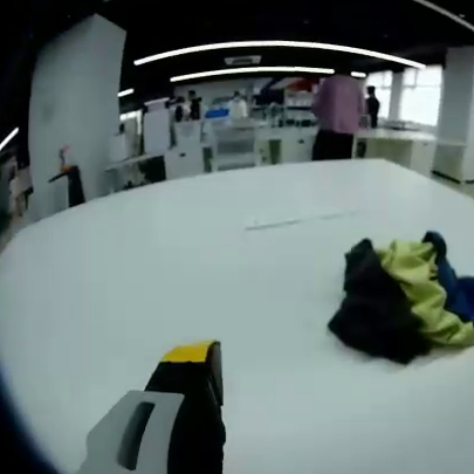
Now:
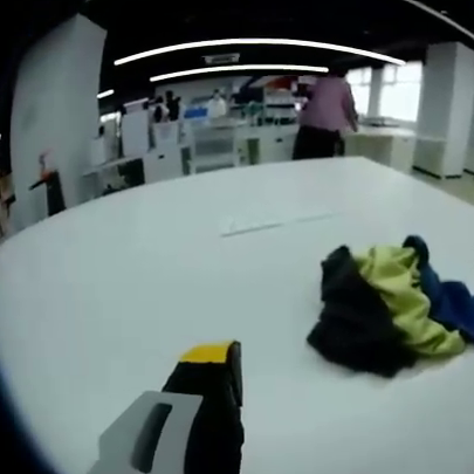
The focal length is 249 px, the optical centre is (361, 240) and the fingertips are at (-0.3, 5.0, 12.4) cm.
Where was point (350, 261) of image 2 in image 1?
[372, 253]
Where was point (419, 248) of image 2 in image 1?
[437, 244]
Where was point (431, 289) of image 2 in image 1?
[447, 283]
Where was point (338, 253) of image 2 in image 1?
[361, 246]
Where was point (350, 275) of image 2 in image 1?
[371, 266]
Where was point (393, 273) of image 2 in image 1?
[412, 265]
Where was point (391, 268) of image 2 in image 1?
[410, 260]
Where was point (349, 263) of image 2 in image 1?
[371, 256]
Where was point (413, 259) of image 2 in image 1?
[431, 253]
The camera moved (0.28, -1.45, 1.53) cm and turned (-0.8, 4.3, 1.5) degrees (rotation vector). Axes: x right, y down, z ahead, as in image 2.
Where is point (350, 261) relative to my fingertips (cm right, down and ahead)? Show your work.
In image 1: (372, 253)
Lens distortion: too large to triangulate
Depth ≈ 31.8 cm
Right of the camera = (x - centre x) × depth / focal length = (350 - 361) × 31.8 / 249 = -1.4 cm
Down from the camera = (y - centre y) × depth / focal length = (261 - 240) × 31.8 / 249 = 2.7 cm
From the fingertips = (right, down, depth) - fingertips = (-1.4, 2.7, 31.8) - (-0.3, 5.0, 12.4) = (-1.1, -2.3, 19.4) cm
Between the fingers? no
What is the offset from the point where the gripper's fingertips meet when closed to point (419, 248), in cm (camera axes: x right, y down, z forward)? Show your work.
In image 1: (437, 244)
Lens distortion: small
With the camera's turn undone = (437, 244) rotated by (0.8, -4.3, -1.5) degrees = (417, 239)
Disparity in y = 239 - 248 = -9 px, too small to triangulate
Depth ≈ 33.9 cm
Right of the camera ≈ 8.1 cm
Down from the camera ≈ 1.1 cm
From the fingertips = (right, down, depth) - fingertips = (8.1, 1.1, 33.9) - (-0.3, 5.0, 12.4) = (8.4, -3.9, 21.5) cm
Between the fingers? no
